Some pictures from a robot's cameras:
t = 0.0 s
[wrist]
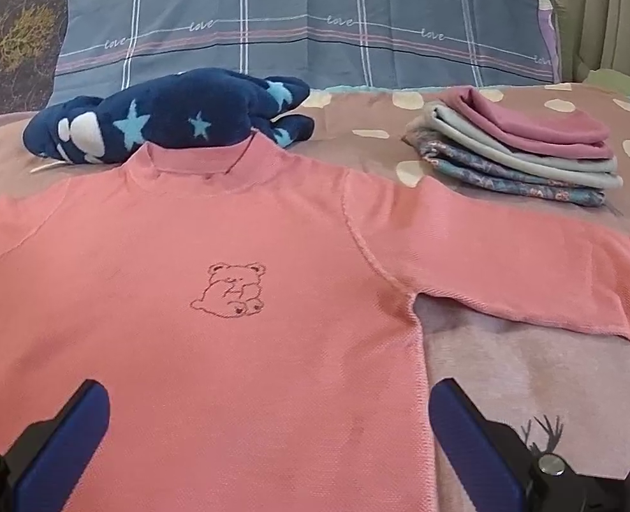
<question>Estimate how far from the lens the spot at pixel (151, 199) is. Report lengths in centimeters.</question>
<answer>34.8 centimetres</answer>
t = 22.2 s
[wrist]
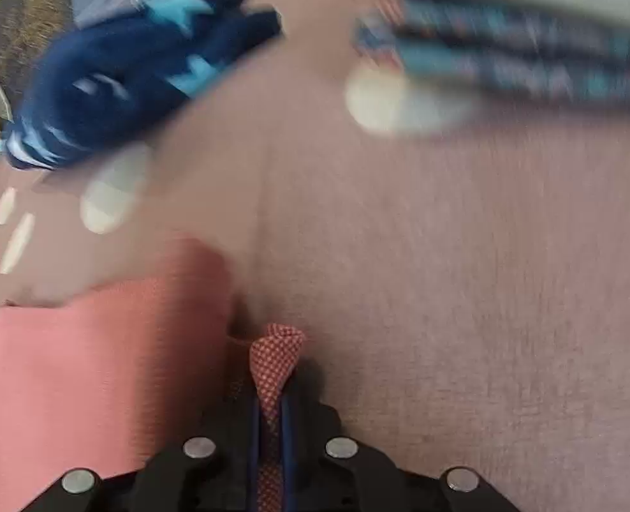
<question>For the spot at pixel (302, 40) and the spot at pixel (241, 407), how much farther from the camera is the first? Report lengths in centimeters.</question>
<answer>12.0 centimetres</answer>
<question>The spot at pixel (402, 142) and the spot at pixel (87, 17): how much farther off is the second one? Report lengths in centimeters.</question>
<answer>61.4 centimetres</answer>
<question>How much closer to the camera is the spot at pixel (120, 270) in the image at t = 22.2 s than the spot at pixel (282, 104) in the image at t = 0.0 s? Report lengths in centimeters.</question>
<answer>24.3 centimetres</answer>
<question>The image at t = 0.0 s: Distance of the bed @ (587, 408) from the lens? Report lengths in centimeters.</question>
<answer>18.8 centimetres</answer>
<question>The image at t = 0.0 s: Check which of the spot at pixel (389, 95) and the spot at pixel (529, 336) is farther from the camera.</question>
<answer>The spot at pixel (389, 95)</answer>
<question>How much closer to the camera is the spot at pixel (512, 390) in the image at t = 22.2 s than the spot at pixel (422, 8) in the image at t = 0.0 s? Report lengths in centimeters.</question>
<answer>79.8 centimetres</answer>
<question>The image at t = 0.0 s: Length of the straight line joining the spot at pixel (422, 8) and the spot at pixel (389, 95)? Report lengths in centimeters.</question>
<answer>36.0 centimetres</answer>
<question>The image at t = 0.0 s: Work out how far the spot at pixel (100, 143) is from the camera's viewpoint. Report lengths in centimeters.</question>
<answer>39.9 centimetres</answer>
